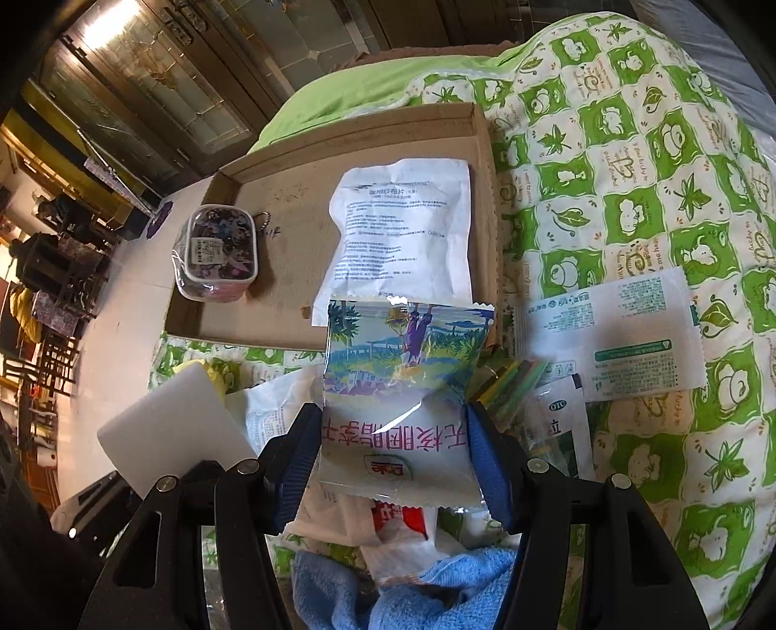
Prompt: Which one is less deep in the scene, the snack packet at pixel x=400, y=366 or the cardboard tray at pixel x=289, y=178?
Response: The snack packet.

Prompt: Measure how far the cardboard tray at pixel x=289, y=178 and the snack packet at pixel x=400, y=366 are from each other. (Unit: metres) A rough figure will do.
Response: 0.26 m.

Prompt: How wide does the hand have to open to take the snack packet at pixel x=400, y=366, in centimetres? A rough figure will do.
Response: 6 cm.

